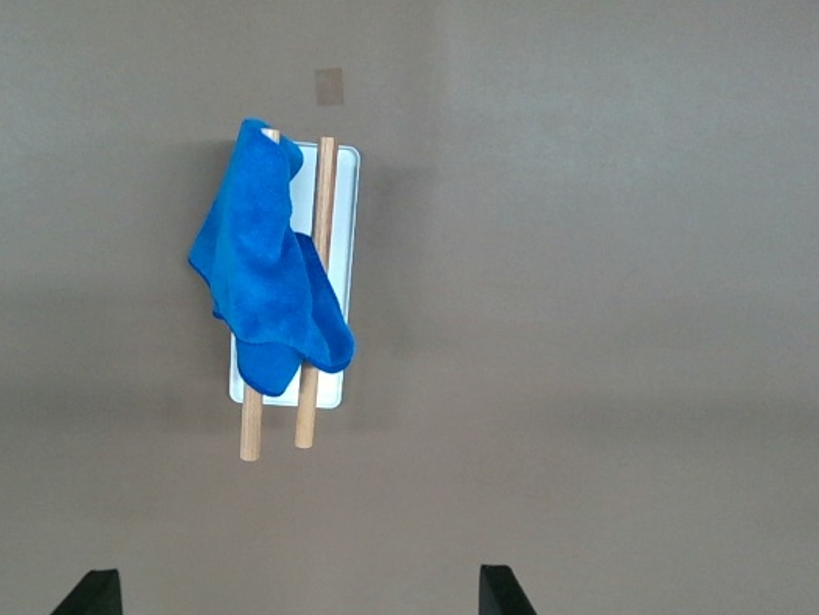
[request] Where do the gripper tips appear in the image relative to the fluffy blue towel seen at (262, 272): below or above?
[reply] below
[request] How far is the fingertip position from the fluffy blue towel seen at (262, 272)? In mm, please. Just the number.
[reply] 277
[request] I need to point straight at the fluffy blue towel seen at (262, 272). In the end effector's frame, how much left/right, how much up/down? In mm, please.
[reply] 44 to the left; 93 up
